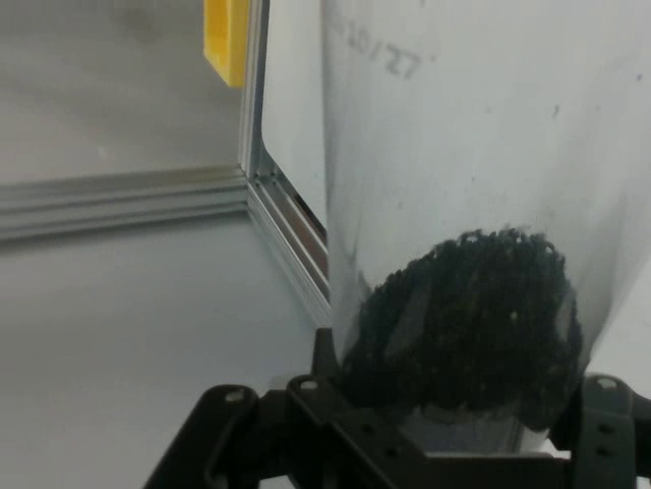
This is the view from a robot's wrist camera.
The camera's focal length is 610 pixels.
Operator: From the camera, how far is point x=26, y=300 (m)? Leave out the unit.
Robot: 0.766
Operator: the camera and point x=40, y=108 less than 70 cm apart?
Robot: no
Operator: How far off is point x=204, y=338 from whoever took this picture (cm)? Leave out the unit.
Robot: 75.5
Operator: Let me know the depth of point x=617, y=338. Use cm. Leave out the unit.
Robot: 33.4
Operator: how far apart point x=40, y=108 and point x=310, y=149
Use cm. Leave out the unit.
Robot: 72.3
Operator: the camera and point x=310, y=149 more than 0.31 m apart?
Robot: yes
